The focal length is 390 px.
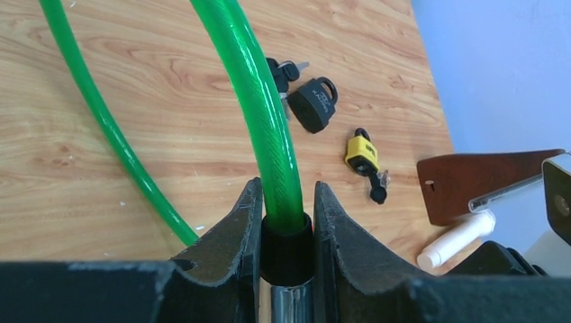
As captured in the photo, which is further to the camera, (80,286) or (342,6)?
(342,6)

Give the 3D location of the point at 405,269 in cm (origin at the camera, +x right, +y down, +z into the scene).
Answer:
(2.3, 2.1, 7.5)

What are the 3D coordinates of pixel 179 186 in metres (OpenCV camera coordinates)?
(-0.093, 0.022, 0.346)

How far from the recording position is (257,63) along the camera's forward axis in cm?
11.1

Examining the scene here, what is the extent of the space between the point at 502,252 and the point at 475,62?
0.73m

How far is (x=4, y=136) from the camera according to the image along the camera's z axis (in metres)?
0.27

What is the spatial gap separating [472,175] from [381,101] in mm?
179

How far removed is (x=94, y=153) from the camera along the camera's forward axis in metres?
0.30

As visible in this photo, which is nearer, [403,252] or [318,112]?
[318,112]

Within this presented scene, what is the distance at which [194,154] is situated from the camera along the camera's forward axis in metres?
0.36

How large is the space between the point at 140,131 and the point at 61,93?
0.07 m

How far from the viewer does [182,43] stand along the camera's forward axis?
1.282 feet

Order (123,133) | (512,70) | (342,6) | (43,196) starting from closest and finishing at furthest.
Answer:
(43,196), (123,133), (342,6), (512,70)

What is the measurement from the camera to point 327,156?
0.49m

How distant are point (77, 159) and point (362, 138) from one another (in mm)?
338

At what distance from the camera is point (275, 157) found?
0.387 ft

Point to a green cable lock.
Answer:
(253,97)

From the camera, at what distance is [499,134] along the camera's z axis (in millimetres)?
758
